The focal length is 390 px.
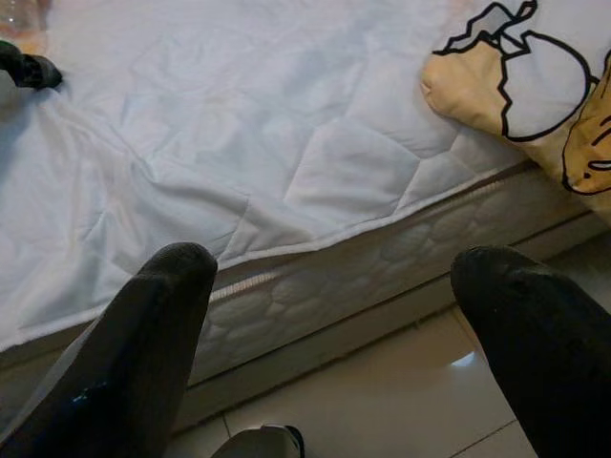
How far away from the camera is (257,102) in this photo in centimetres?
37.5

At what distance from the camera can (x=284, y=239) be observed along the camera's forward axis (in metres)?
0.350

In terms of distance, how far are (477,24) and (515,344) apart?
1.373 ft

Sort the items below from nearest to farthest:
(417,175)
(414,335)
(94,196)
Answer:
(94,196), (417,175), (414,335)

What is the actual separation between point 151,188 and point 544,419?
317mm

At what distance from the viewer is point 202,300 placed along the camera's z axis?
9.3cm

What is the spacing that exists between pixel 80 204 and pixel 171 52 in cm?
19.8

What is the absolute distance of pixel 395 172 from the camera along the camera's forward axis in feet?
1.254

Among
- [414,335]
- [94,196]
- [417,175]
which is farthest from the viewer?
[414,335]

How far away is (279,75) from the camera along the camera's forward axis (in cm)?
39.3

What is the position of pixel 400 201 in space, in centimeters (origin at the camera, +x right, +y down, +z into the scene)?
(9.5, -2.6, 39.1)

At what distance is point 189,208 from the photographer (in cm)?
32.9

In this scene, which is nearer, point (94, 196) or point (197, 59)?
point (94, 196)

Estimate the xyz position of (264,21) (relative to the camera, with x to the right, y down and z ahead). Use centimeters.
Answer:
(-4.8, -23.7, 44.1)

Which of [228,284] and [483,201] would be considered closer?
[228,284]

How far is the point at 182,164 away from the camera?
33.6 cm

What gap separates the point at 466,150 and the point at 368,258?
157mm

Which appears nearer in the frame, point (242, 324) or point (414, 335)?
point (242, 324)

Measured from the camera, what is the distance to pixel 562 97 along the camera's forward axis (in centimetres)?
39.0

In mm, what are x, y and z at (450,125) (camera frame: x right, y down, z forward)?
(148, -106, 397)

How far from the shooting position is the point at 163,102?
0.371 m

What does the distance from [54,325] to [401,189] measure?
0.322 meters

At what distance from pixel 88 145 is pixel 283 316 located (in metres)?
0.278
